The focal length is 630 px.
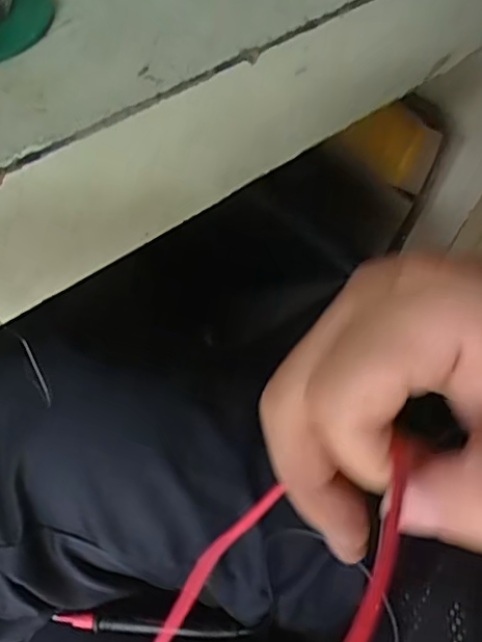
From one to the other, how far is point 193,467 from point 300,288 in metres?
0.28

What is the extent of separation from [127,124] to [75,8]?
69 mm

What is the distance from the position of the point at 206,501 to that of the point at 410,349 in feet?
0.68

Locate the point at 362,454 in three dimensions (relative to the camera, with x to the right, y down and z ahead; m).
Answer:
(0.033, 0.036, 0.178)

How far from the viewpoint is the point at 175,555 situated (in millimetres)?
351

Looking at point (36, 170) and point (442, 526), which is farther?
point (36, 170)

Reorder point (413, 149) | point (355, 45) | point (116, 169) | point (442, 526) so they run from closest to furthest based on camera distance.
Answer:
point (442, 526)
point (116, 169)
point (355, 45)
point (413, 149)

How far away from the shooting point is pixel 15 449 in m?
0.33

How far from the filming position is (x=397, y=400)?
0.17 metres

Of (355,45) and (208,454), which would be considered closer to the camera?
(355,45)

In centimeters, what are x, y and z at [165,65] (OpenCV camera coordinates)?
(-3.0, -10.2, 24.1)

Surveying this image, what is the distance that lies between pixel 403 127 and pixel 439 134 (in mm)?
31

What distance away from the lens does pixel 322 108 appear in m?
0.32

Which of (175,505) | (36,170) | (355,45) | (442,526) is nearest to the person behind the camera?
(442,526)

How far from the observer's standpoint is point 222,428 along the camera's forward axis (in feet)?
1.16

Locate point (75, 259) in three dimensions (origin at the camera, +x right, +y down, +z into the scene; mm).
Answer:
(-73, -27, 270)

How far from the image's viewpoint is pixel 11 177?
0.21 metres

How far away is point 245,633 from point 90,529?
115 millimetres

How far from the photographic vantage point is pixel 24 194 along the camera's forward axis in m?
0.22

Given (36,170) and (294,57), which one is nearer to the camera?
(36,170)

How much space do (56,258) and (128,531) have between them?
165 millimetres

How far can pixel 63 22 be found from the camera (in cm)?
25.0

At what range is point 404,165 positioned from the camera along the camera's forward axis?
0.60 meters
